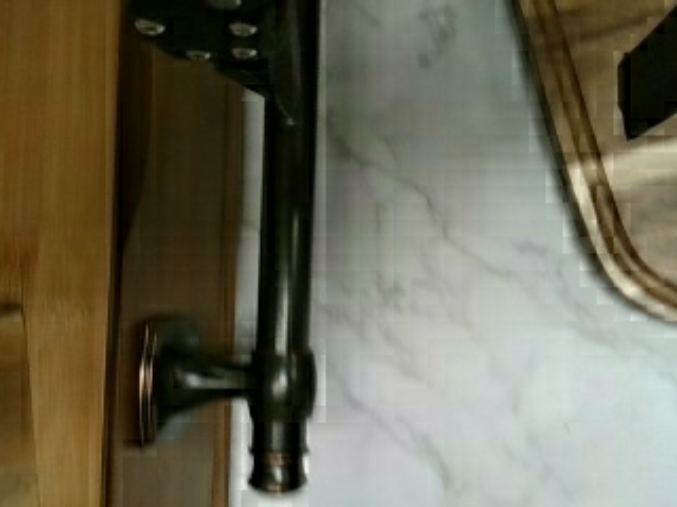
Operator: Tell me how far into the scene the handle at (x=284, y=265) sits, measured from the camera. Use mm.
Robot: 252 mm
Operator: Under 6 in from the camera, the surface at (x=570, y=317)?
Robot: no
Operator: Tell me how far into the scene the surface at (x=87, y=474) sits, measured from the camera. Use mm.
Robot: 220 mm
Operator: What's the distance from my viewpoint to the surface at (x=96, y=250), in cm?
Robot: 21.9 cm
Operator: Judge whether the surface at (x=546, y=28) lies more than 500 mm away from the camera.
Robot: no
